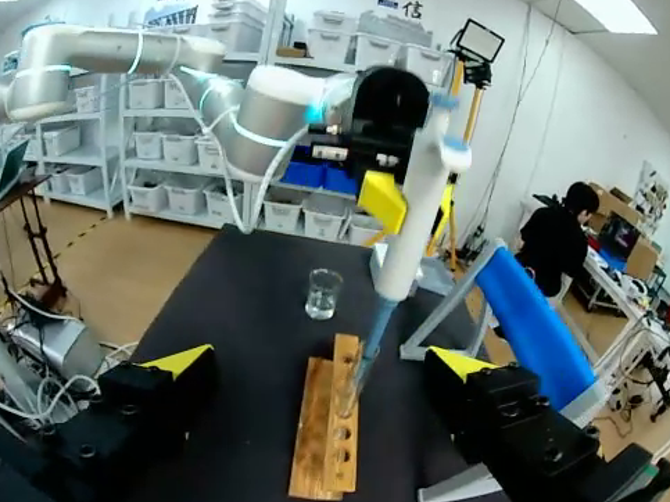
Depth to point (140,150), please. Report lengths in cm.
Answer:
That's 188.4cm.
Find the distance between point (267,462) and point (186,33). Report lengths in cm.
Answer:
About 227.0cm, straight-line.
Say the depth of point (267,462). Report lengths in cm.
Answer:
30.9cm or so.
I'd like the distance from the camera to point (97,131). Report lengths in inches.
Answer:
Approximately 84.1in.
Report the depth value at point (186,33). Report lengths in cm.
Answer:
About 139.6cm from the camera.
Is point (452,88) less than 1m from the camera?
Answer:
no
